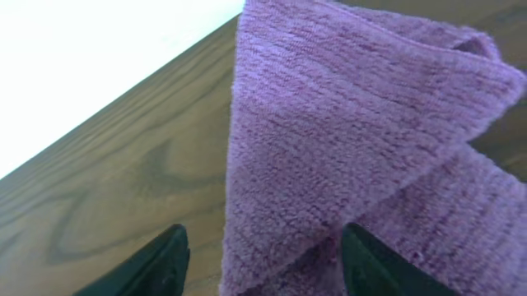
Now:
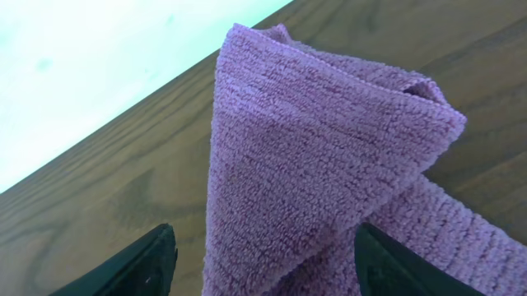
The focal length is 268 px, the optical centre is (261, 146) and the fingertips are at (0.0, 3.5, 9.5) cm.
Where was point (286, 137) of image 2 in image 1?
[316, 101]
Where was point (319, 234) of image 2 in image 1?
[351, 204]
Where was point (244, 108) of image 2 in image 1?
[268, 69]
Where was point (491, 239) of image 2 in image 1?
out of view
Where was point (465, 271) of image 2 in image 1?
[517, 250]
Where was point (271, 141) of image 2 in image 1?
[298, 104]
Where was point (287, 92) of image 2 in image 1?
[318, 51]
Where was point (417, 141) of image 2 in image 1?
[466, 105]
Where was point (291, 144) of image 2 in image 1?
[320, 108]
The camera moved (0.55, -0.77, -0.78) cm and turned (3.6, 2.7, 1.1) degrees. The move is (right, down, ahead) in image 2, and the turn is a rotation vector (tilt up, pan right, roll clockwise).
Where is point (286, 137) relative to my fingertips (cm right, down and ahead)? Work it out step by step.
Same point in image 1: (316, 101)
Lens distortion: small
Corrected for the turn = (316, 101) rotated by (-3.6, -2.7, -1.1) degrees = (302, 118)
Disparity in y = 118 - 137 = -19 px
Pixels from centre = 118 - 146 = -28 px
Depth = (focal length × move down - pixels from centre × move ahead) / disparity = (268 × (-0.77) - (-28) × (-0.78)) / (-19) = (-206.36 - 21.84) / (-19) = -228.2 / (-19) = 12.0 cm
Right of the camera = (x - centre x) × depth / focal length = (286 - 261) × 12.0 / 268 = 1.1 cm
Down from the camera = (y - centre y) × depth / focal length = (137 - 146) × 12.0 / 268 = -0.4 cm
Offset = (right, down, depth) - fingertips = (1.1, -0.4, 12.0) - (0.0, 3.5, 9.5) = (1.1, -3.9, 2.5) cm
Would closing now pinch that exact spot? no
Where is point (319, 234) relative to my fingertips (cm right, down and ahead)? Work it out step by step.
Same point in image 1: (351, 204)
Lens distortion: small
Corrected for the turn = (351, 204) rotated by (-3.6, -2.7, -1.1) degrees = (340, 219)
Disparity in x = 340 - 319 = 21 px
Pixels from centre = 340 - 261 = 79 px
Depth = (focal length × move right - pixels from centre × move ahead) / disparity = (268 × 0.55 - 79 × (-0.78)) / 21 = (147.4 - (-61.62)) / 21 = 209.02 / 21 = 10.0 cm
Right of the camera = (x - centre x) × depth / focal length = (319 - 261) × 10.0 / 268 = 2.2 cm
Down from the camera = (y - centre y) × depth / focal length = (234 - 146) × 10.0 / 268 = 3.3 cm
Offset = (right, down, depth) - fingertips = (2.2, 3.3, 10.0) - (0.0, 3.5, 9.5) = (2.2, -0.2, 0.5) cm
Would closing now pinch that exact spot? maybe
